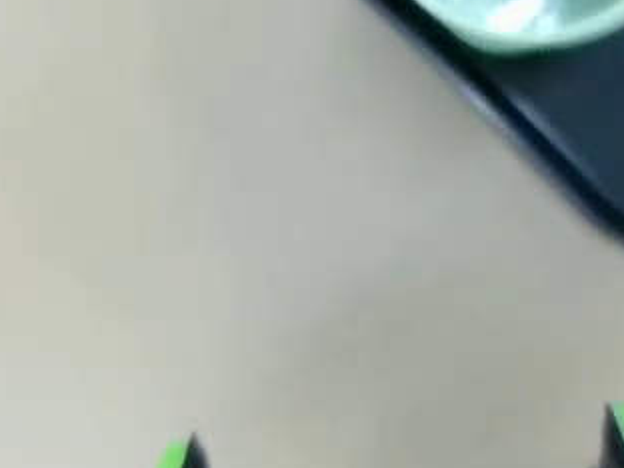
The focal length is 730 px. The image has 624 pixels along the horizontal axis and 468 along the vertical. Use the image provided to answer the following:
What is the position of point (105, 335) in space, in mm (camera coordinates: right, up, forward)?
(-115, -57, 393)

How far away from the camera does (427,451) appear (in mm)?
364

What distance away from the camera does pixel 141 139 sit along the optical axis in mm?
367

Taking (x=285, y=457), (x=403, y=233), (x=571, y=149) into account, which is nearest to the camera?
(x=571, y=149)

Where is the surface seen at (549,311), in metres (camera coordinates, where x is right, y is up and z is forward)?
(0.113, -0.038, 0.336)

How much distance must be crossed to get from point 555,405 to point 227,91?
8.91 inches

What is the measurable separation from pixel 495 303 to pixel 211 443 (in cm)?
17.3

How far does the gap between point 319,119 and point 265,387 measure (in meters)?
0.142

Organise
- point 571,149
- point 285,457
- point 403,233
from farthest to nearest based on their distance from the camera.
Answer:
point 285,457 > point 403,233 > point 571,149

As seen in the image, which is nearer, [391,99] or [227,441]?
[391,99]

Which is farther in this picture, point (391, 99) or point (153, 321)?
point (153, 321)

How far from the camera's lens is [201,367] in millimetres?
383

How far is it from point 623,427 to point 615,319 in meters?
0.225

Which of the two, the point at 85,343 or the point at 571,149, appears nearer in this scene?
the point at 571,149

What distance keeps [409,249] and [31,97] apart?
220 millimetres

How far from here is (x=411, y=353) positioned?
14.01 inches

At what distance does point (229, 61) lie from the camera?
13.75 inches

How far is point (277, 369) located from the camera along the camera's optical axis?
0.373 meters

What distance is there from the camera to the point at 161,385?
391 millimetres

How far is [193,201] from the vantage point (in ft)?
1.202

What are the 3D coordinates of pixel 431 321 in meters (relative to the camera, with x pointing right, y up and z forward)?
(0.058, -0.043, 0.351)

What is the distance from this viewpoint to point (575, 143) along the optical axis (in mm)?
318
